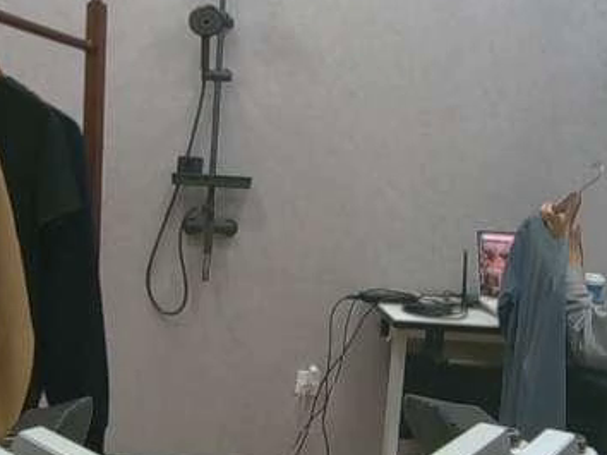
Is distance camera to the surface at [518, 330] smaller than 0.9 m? No
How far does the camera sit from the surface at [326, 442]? 254.1 cm
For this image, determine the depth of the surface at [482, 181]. 256.0 cm
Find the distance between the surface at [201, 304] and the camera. 249.4 cm
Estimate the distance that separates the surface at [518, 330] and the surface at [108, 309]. 143.5 cm
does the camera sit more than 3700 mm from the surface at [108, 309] No
